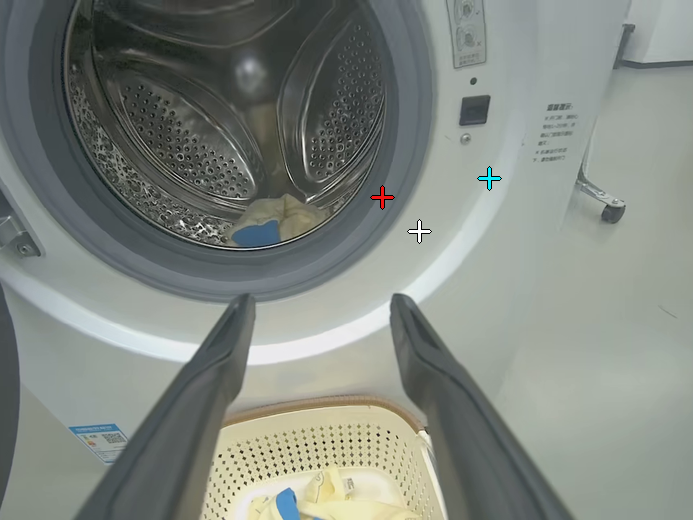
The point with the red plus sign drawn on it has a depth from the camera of 30.9cm.
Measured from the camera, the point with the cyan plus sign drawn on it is 30.7cm away.
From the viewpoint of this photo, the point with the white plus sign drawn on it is 34.0cm away.
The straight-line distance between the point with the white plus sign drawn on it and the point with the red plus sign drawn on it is 5.6cm.
